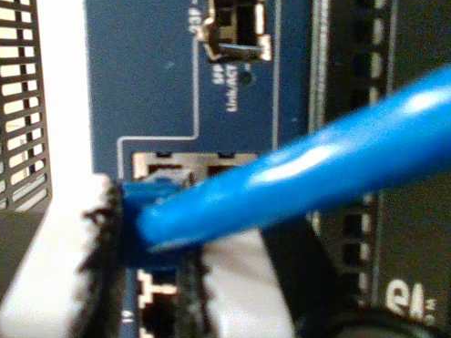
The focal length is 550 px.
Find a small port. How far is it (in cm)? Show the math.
Position in the image: (234, 35)
Edges: (206, 18), (264, 18)
Size in pixels = 264 - 206 = 58 px
Real size ≈ 1.1 cm
Distance from the camera = focal length · real size / size in pixels = 550 · 1.1 / 58 = 10.4 cm
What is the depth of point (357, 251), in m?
0.108
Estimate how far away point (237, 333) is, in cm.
6.4
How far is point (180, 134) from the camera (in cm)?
11.5
